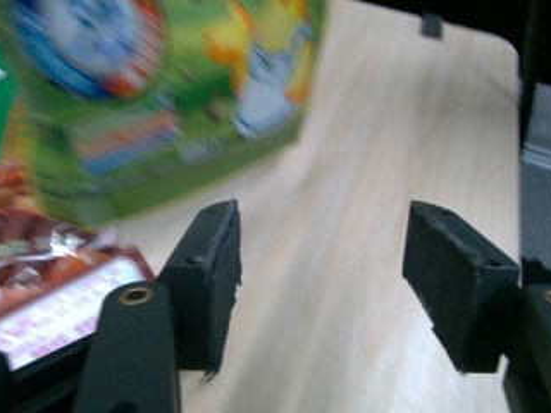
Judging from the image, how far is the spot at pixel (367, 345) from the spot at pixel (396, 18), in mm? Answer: about 335 mm
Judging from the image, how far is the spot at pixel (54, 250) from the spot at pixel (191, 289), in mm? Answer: about 151 mm
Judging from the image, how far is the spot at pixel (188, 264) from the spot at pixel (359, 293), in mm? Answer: about 135 mm
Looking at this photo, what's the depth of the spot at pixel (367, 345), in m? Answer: about 0.173 m
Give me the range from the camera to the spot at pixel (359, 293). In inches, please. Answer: about 7.4 in
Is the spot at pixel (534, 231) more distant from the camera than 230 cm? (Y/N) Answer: N
